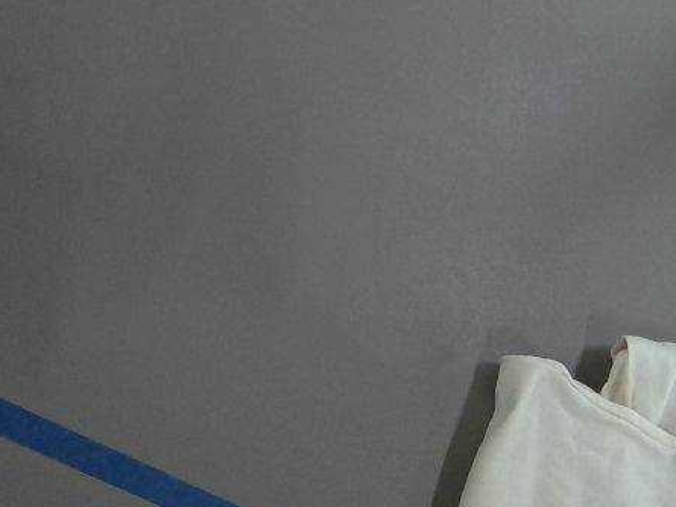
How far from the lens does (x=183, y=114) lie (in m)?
0.266

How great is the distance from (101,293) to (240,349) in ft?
0.171

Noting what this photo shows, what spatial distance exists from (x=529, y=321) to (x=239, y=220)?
0.131 metres

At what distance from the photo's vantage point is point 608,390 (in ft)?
1.009

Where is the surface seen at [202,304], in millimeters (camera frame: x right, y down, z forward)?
(-48, 18, 253)

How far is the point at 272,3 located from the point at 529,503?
0.746ft

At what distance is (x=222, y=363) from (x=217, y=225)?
50 mm

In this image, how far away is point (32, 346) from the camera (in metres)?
0.230

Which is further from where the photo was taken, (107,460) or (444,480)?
(444,480)

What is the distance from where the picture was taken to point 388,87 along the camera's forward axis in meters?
0.302

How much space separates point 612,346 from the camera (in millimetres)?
317

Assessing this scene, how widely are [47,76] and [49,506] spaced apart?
14.5cm

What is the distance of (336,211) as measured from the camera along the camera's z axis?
28.0 cm

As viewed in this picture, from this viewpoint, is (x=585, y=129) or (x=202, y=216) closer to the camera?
(x=202, y=216)

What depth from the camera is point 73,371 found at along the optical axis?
233mm

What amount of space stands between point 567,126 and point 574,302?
0.277ft

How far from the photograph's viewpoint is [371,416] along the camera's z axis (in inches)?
10.53

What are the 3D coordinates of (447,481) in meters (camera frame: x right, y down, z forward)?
(0.042, 0.087, 0.273)

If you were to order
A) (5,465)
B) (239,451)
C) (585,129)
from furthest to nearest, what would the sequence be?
(585,129), (239,451), (5,465)

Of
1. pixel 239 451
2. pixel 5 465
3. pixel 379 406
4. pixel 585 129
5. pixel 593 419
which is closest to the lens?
pixel 5 465

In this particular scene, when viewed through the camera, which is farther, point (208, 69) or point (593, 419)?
point (593, 419)

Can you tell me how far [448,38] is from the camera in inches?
12.57

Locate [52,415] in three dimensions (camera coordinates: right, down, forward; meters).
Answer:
(-0.091, 0.052, 0.228)
